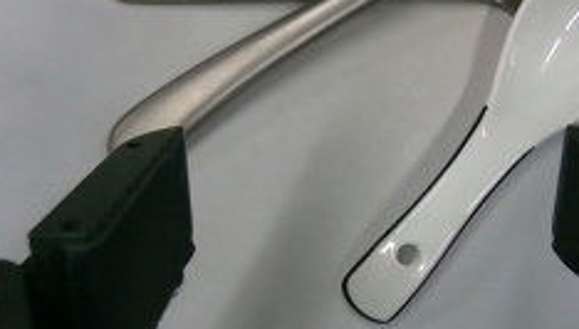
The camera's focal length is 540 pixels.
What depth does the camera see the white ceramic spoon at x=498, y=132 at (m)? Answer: 0.151 meters
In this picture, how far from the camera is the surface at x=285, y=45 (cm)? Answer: 16.7 centimeters
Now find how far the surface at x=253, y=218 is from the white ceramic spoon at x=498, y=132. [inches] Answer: 3.0 inches
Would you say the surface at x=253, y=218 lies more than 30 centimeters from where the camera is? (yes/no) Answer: no
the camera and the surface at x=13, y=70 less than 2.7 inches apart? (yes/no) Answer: no
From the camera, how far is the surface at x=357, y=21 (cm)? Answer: 17.3 centimeters
